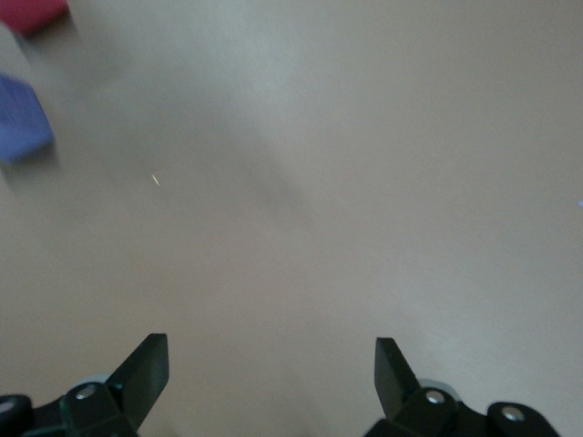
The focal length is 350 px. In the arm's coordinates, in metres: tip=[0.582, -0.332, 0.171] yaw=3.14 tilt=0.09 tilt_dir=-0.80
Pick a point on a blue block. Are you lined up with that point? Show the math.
Blue block: pixel (25, 127)
Spot straight below the gripper: (296, 283)
Offset right in the image ≈ -0.245 m
Offset up in the image ≈ 0.152 m
Image right, in the arm's axes = (cos(yaw), sin(yaw)) = (cos(3.14), sin(3.14)) = (-1.000, 0.002)
Image up, in the arm's axes = (-sin(yaw), cos(yaw)) = (-0.002, -1.000)
Move = offset right × image right + offset up × image up = -0.245 × (-1.000, 0.002) + 0.152 × (-0.002, -1.000) = (0.245, -0.152) m
New position = tip + move = (0.582, -0.332) + (0.245, -0.152) = (0.827, -0.484) m
Length of the move = √(0.245² + (-0.152)²) = 0.288 m
Lined up (within 0.02 m)? 0.288 ≥ 0.02, so no
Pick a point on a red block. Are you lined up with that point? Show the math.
Red block: pixel (25, 17)
Spot straight below the gripper: (296, 283)
Offset right in the image ≈ -0.253 m
Offset up in the image ≈ 0.261 m
Image right, in the arm's axes = (cos(yaw), sin(yaw)) = (cos(3.14), sin(3.14)) = (-1.000, 0.002)
Image up, in the arm's axes = (-sin(yaw), cos(yaw)) = (-0.002, -1.000)
Move = offset right × image right + offset up × image up = -0.253 × (-1.000, 0.002) + 0.261 × (-0.002, -1.000) = (0.252, -0.262) m
New position = tip + move = (0.582, -0.332) + (0.252, -0.262) = (0.834, -0.594) m
Length of the move = √(0.252² + (-0.262)²) = 0.364 m
Lined up (within 0.02 m)? 0.364 ≥ 0.02, so no
